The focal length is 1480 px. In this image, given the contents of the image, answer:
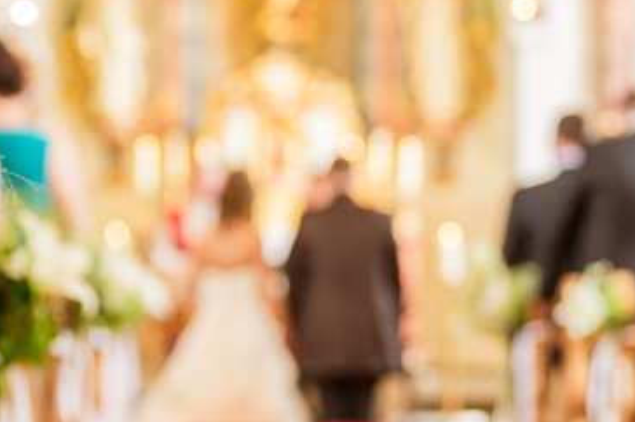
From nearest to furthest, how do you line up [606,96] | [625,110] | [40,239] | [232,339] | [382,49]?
[40,239], [625,110], [232,339], [606,96], [382,49]

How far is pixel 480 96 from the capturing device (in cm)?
1292

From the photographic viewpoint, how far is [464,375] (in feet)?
39.4

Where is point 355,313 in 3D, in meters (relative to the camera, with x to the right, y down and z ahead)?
(0.20, 0.54, 7.87)

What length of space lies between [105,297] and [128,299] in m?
0.27

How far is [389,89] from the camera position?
1323 centimetres

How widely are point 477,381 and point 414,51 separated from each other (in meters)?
2.99

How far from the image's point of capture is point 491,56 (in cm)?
1298

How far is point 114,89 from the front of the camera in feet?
41.7

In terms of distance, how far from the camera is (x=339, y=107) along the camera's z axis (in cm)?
1306

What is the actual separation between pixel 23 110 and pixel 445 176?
8855mm

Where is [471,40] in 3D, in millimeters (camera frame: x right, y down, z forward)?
(1327, -1467, 13010)

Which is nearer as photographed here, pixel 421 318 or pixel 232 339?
pixel 232 339

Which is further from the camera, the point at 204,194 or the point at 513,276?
the point at 204,194

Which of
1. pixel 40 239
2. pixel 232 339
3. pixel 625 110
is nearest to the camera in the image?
pixel 40 239

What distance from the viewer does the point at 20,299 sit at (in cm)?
304

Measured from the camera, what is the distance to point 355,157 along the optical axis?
1289 centimetres

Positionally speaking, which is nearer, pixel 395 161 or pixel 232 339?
pixel 232 339

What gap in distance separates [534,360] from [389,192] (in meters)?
5.83

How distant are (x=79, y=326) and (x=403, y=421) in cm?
643

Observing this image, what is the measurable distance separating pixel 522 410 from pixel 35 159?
12.1ft

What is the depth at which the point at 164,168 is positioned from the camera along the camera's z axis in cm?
1269

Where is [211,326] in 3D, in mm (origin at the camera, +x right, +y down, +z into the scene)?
(-566, 622, 7897)
